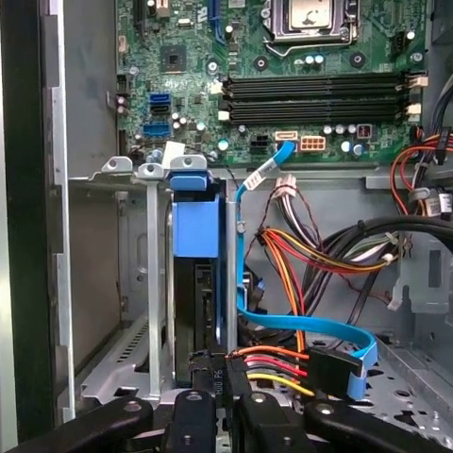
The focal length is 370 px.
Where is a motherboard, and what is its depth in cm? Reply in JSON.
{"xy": [229, 79], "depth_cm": 29.7}
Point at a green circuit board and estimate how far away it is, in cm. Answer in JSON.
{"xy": [164, 46], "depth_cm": 30.9}
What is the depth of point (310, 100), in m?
0.297
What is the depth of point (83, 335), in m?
0.237
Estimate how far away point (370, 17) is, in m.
0.290
